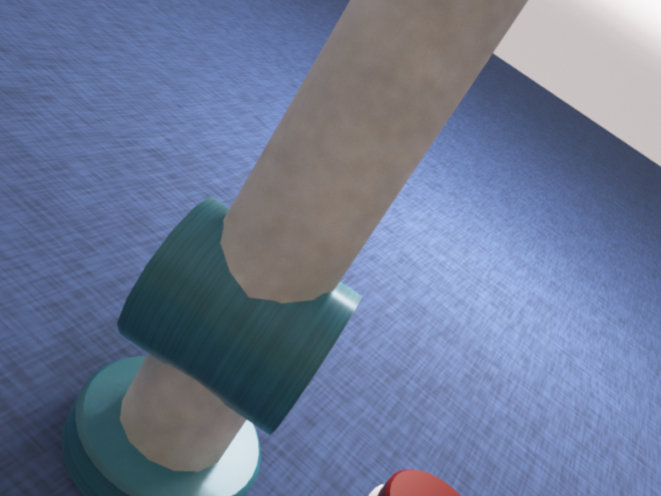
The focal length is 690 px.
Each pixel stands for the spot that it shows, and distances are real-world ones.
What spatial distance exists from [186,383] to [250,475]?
10.5cm

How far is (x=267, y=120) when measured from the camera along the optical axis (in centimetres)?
122.0

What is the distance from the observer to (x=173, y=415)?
0.438 metres

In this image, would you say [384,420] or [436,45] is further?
[384,420]

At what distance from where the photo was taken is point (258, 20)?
180.8 centimetres

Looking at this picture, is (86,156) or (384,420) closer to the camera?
(384,420)

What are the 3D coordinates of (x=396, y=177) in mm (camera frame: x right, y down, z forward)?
(37, -39, 383)

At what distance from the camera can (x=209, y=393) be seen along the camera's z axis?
42.8 cm

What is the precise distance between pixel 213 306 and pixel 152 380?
8.6cm

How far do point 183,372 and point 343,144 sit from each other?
0.571 feet

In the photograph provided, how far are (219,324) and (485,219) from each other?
1.106 meters

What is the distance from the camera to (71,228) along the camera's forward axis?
67.3 centimetres

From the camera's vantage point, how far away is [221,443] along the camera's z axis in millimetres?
463

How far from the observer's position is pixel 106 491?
1.431 ft

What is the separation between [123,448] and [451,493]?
0.701 feet

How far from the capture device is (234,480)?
1.575 feet

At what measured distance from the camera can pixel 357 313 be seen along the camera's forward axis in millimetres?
834

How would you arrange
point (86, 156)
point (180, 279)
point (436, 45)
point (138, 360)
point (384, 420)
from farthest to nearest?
point (86, 156) > point (384, 420) > point (138, 360) > point (180, 279) > point (436, 45)

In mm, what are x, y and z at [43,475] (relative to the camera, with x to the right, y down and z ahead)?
(-186, 147, 448)

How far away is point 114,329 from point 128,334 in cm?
17.7

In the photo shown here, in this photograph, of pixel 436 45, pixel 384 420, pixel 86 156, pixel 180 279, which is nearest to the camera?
pixel 436 45

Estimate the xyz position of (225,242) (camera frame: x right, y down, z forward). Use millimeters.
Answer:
(-62, -3, 406)

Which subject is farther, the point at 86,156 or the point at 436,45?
the point at 86,156
